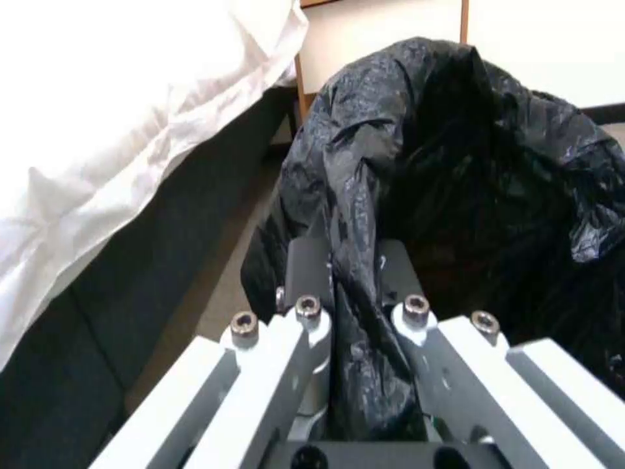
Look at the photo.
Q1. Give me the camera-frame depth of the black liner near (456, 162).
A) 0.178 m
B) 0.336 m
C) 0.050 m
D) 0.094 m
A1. A

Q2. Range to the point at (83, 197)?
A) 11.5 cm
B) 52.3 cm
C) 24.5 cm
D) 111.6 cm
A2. C

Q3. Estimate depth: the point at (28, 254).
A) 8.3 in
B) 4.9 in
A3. A

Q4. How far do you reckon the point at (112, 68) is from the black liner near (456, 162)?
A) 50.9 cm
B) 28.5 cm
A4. B

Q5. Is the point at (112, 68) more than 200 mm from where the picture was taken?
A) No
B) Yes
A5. B

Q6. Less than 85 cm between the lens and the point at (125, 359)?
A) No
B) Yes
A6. B

